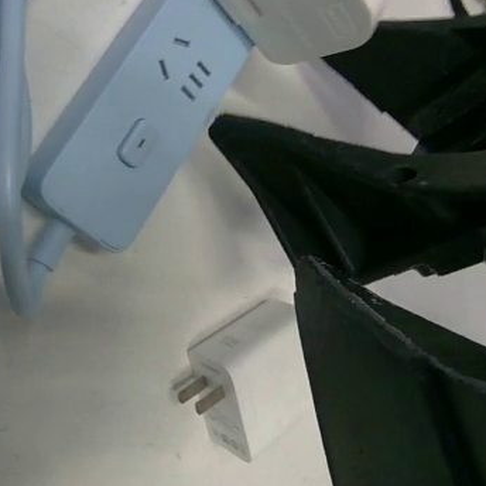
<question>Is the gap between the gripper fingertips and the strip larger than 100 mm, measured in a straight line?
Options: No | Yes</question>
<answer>No</answer>
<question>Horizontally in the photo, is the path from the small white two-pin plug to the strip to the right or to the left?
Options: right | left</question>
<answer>left</answer>
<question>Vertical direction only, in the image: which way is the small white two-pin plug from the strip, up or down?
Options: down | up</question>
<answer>down</answer>
